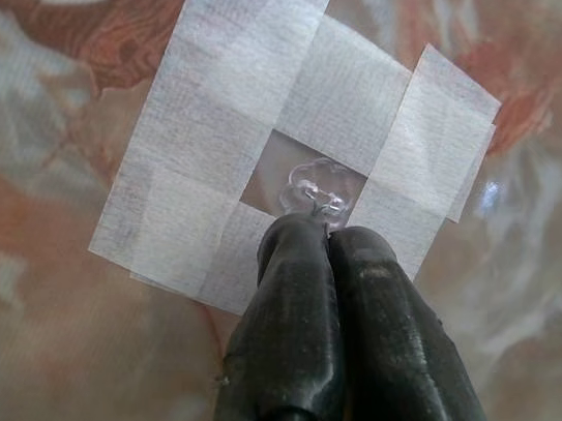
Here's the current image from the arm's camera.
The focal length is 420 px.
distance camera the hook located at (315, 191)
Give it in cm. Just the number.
13.0
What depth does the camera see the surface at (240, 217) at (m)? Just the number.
0.125
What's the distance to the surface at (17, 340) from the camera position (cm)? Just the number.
11.8
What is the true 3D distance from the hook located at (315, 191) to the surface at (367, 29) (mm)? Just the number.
49
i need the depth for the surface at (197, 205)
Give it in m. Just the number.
0.121
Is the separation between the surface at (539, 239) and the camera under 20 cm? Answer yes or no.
yes
